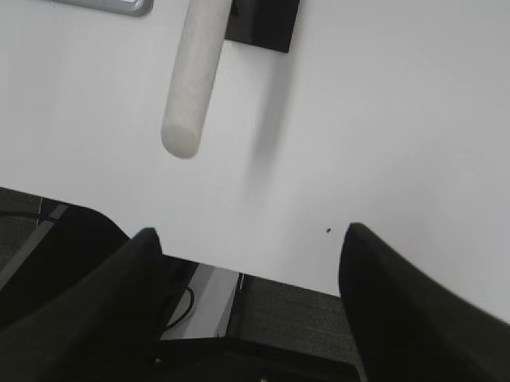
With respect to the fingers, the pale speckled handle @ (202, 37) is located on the left.
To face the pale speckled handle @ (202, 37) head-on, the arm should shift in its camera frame up.
